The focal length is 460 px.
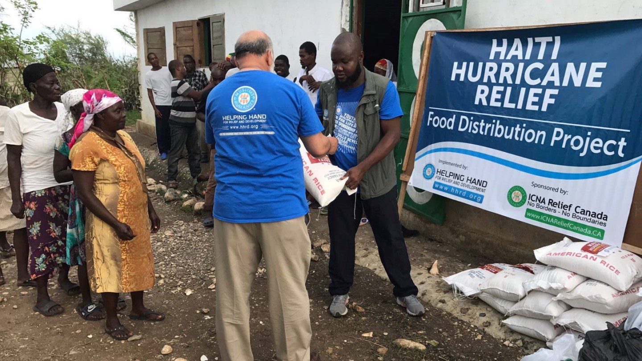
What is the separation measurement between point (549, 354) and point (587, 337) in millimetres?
288

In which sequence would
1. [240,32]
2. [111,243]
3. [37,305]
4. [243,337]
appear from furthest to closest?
[240,32] > [37,305] > [111,243] > [243,337]

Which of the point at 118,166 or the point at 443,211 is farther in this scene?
the point at 443,211

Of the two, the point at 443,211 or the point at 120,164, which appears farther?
the point at 443,211

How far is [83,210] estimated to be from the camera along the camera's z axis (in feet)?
10.0

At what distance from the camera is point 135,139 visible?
10.5m

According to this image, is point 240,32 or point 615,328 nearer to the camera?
point 615,328

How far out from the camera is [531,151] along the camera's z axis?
3.43 metres

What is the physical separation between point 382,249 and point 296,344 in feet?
3.57

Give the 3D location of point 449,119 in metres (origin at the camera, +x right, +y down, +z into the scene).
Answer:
(1.12, -0.54, 4.00)

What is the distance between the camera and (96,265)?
112 inches

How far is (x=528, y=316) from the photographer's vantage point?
2.95 m

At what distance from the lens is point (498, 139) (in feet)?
11.9

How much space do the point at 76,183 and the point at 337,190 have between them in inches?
60.1

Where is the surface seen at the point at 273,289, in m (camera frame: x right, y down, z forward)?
(-0.24, 0.55, 2.32)

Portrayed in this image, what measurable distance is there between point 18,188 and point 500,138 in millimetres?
3582

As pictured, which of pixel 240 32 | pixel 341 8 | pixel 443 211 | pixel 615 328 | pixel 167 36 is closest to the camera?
pixel 615 328

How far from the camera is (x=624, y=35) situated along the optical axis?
289 cm

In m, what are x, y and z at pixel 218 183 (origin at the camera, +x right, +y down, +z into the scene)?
(-0.52, 0.02, 2.33)

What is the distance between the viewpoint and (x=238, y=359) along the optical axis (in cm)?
241

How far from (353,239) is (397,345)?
760 mm

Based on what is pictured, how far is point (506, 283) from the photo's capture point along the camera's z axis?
309 cm

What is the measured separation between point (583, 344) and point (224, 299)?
1.72m
